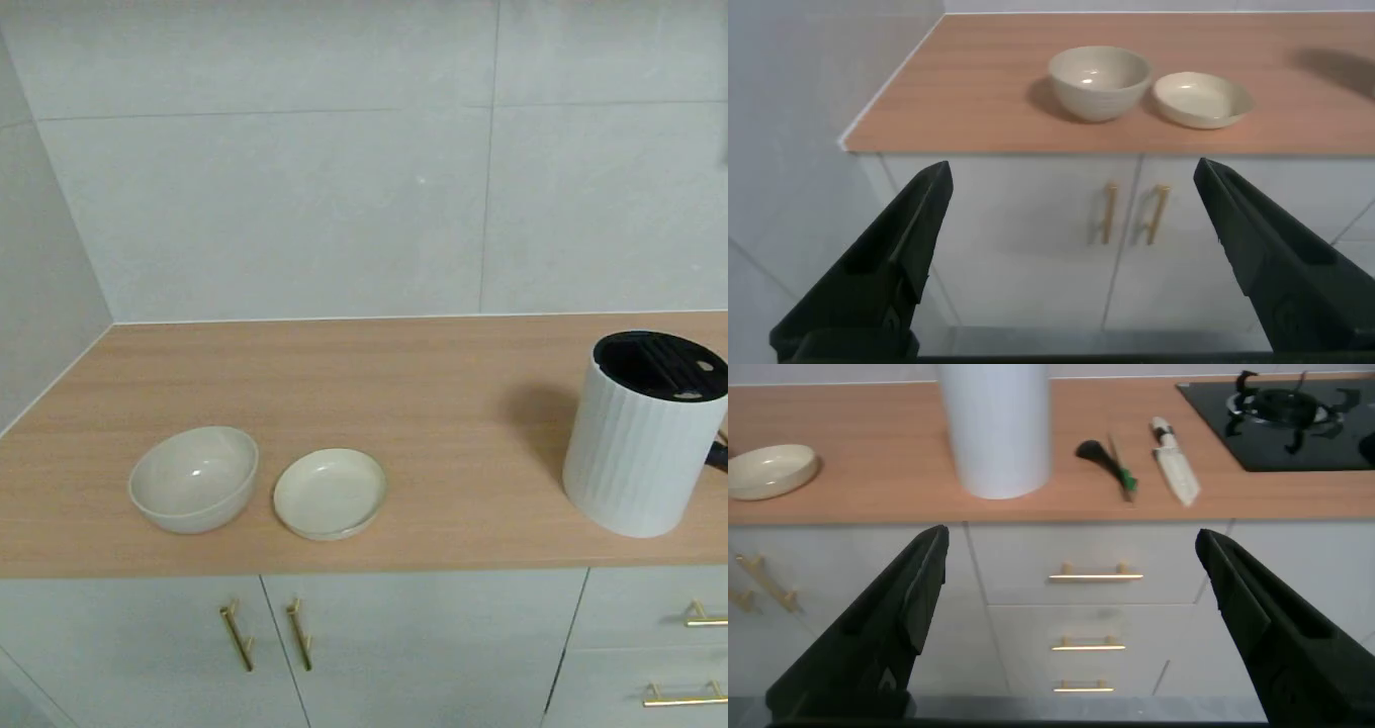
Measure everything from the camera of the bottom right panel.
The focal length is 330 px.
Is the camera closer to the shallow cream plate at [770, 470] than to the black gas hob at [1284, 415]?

yep

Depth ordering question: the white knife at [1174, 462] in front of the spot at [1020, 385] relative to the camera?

nope

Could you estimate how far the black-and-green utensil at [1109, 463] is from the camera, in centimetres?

49.9 cm

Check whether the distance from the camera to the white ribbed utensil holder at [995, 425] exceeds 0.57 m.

nope

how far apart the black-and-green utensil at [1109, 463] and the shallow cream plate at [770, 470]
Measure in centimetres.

52.8 cm

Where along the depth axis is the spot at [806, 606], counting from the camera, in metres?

0.633 m

